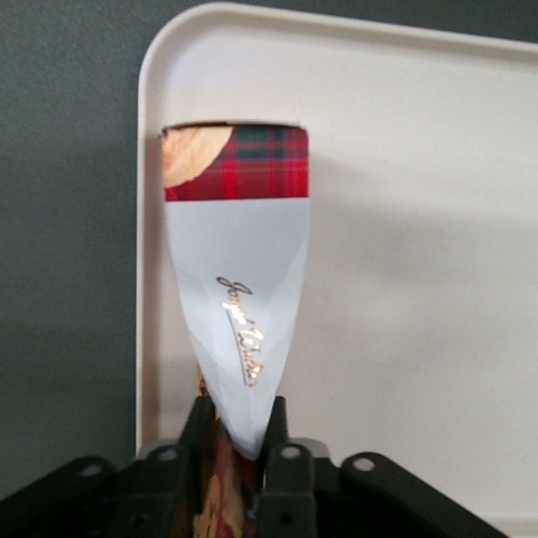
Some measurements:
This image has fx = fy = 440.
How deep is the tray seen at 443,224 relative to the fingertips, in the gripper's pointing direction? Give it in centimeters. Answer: Around 6.5 cm to go.
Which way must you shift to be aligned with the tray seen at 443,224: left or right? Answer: My answer: right.
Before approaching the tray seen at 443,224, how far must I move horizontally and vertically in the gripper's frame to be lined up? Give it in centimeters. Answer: It's 10.1 cm to the right and 6.8 cm up.
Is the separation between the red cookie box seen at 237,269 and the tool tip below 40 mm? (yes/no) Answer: no
